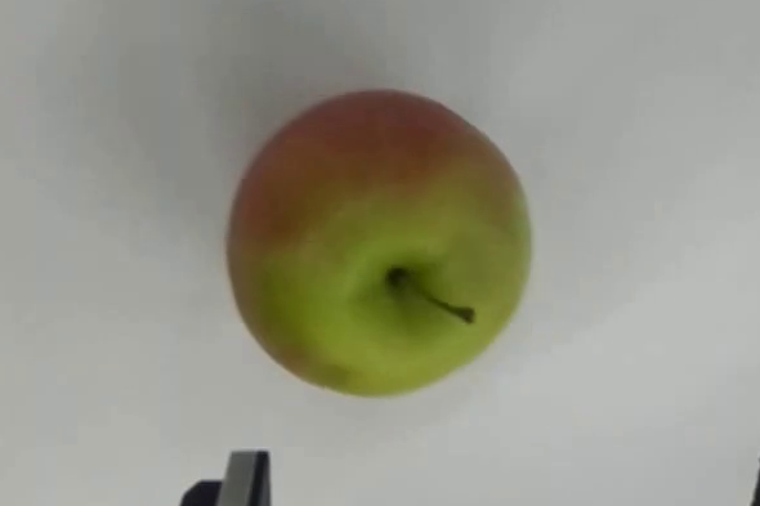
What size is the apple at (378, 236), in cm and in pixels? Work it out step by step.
True size: about 6.3 cm
Edge pixels: (378, 90), (378, 395)
Apparent size = 395 - 90 = 305 px
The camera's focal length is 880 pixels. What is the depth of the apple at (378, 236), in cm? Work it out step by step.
Depth = focal length * true size / apparent size = 880 * 6.3 / 305 = 18.2 cm
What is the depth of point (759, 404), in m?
0.29
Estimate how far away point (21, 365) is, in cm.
23.5
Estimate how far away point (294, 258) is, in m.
0.17
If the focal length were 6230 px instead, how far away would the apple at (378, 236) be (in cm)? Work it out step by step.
Depth = focal length * true size / apparent size = 6230 * 6.3 / 305 = 128.7 cm
